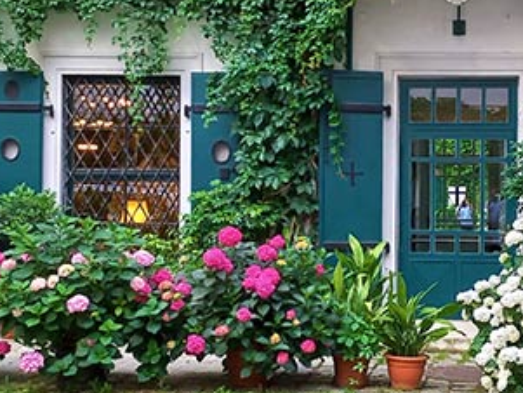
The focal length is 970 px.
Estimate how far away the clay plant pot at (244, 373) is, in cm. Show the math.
Opposite edges: (227, 353), (262, 388)
True size ≈ 31.7 cm
Apparent size = √((262 - 227)² + (388 - 353)²) = 49 px
Distance from the camera = focal length × true size / apparent size = 970 × 31.7 / 49 = 627.5 cm
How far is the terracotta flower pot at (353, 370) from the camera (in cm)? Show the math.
Opposite edges: (333, 372), (369, 372)
True size ≈ 22.8 cm
Apparent size = 369 - 333 = 36 px
Distance from the camera = focal length × true size / apparent size = 970 × 22.8 / 36 = 614.3 cm
